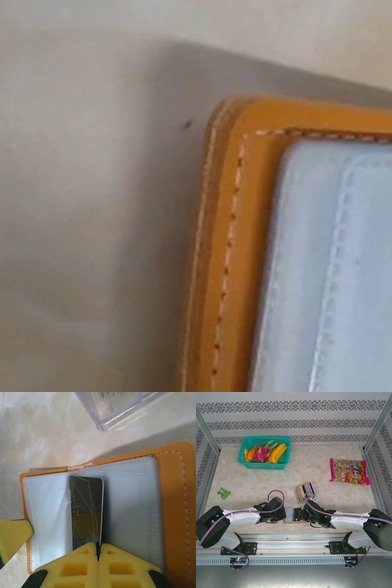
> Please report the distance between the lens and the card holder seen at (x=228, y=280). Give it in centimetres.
From the viewpoint of this photo, the card holder seen at (x=228, y=280) is 9 cm away.
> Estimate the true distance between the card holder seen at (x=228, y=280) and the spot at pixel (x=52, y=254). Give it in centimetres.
The straight-line distance between the card holder seen at (x=228, y=280) and the spot at pixel (x=52, y=254) is 2 cm.
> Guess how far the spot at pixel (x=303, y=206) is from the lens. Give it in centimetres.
The depth at the spot at pixel (x=303, y=206) is 9 cm.
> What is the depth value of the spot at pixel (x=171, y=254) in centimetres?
The spot at pixel (x=171, y=254) is at a depth of 9 cm.
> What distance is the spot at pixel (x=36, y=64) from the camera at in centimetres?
From the lens, the spot at pixel (x=36, y=64) is about 8 cm away.
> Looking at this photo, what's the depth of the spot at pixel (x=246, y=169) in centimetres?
The z-distance from the camera to the spot at pixel (x=246, y=169) is 8 cm.
